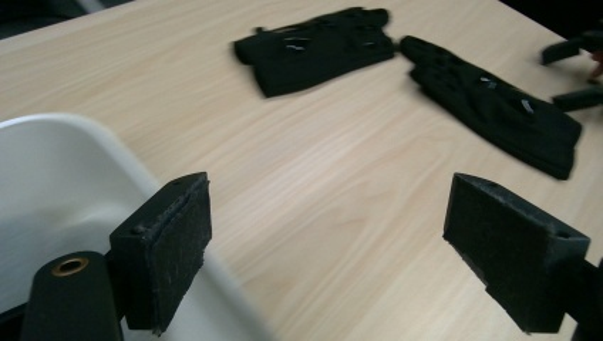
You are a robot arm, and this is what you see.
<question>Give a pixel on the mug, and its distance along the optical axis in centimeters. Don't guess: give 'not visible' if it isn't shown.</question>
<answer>not visible</answer>
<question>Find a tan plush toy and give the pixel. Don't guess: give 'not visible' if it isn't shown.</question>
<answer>not visible</answer>
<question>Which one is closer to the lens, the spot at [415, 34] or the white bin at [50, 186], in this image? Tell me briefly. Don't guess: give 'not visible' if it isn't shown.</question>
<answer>The white bin at [50, 186], by the look of it.</answer>
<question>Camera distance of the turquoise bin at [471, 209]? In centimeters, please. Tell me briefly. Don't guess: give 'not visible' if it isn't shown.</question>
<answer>not visible</answer>
